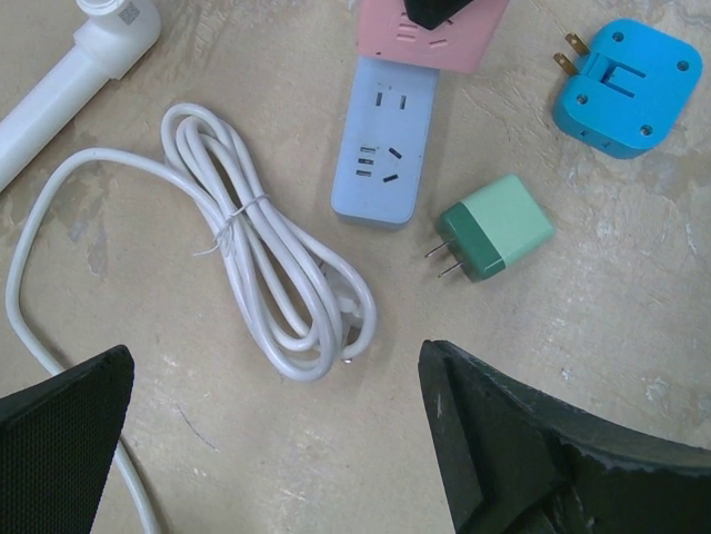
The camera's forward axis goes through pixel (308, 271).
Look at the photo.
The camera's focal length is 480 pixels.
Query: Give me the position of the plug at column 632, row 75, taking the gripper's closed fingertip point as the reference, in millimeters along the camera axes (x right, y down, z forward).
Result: [181, -129, 104]
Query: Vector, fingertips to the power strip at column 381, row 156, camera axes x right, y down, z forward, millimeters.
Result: [46, -84, 102]
